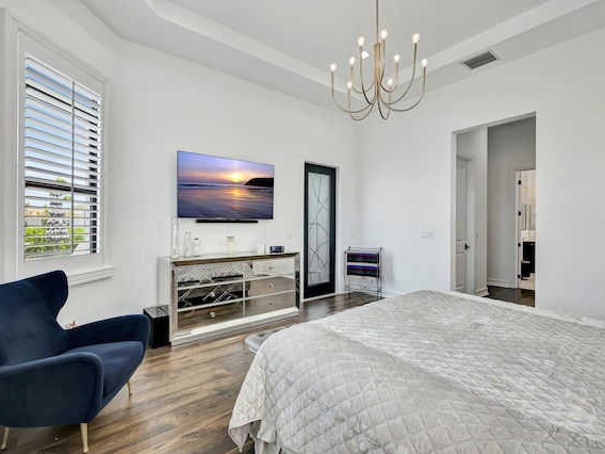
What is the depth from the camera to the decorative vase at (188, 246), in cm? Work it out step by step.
Edge pixels: (188, 231), (188, 257)
Actual size across the line of sight ≈ 30.3 cm
Size in the image = 257 - 231 = 26 px
Focal length ≈ 300 px
Depth = focal length · actual size / size in the image = 300 · 30.3 / 26 = 349.6 cm
